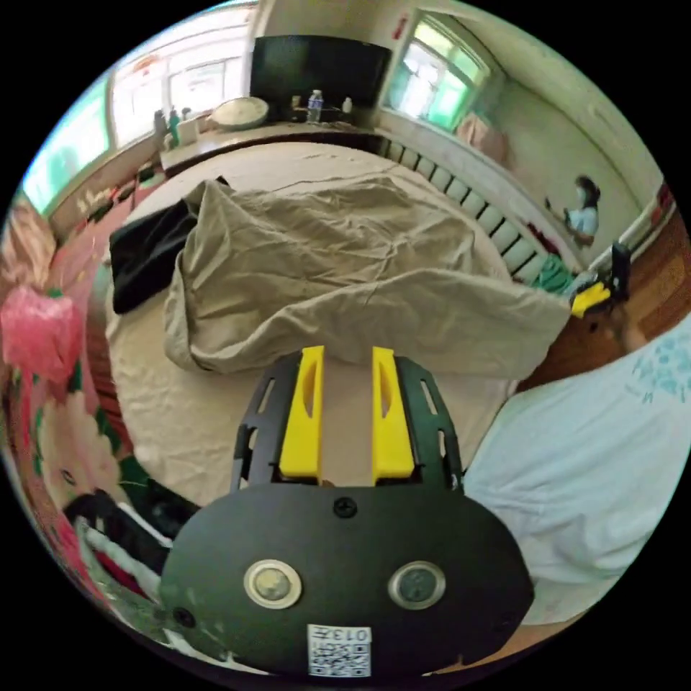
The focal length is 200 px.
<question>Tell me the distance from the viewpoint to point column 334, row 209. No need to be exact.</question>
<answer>The range from the camera to point column 334, row 209 is 47 centimetres.</answer>
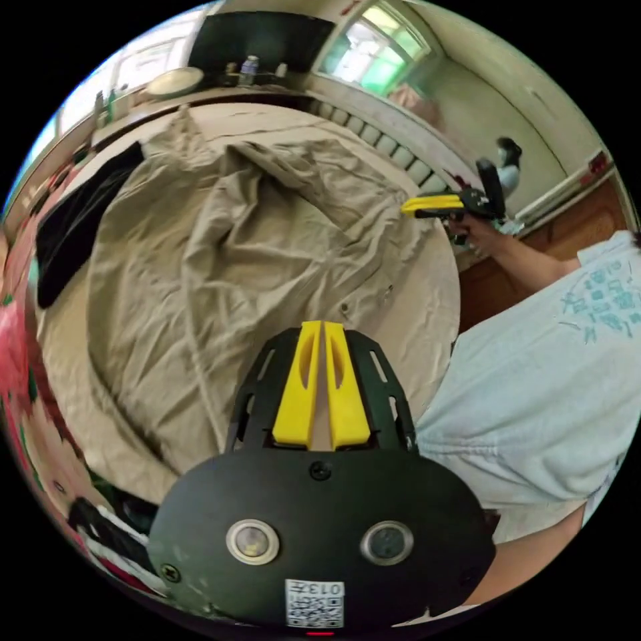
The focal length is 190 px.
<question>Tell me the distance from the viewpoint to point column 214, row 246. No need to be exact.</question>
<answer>The range from the camera to point column 214, row 246 is 24 centimetres.</answer>
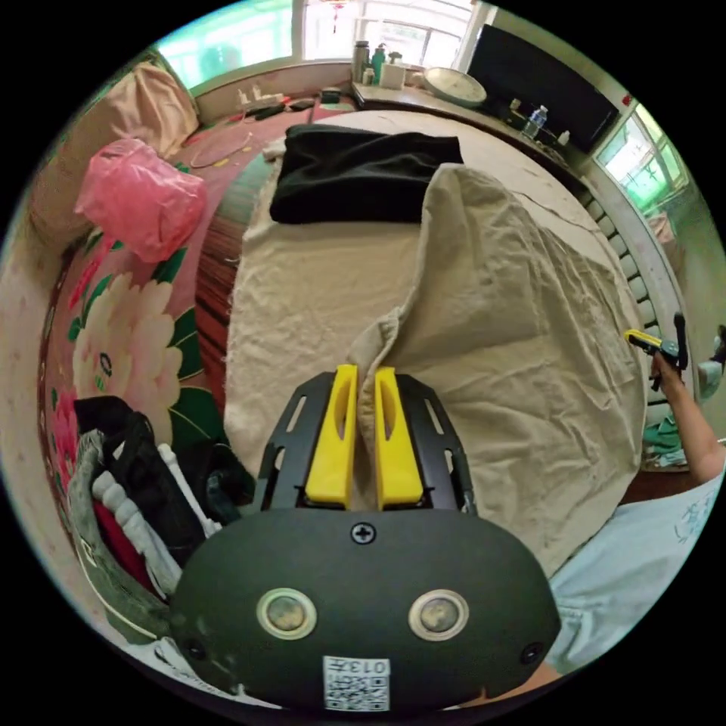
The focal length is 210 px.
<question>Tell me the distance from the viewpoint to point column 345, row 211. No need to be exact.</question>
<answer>The range from the camera to point column 345, row 211 is 27 centimetres.</answer>
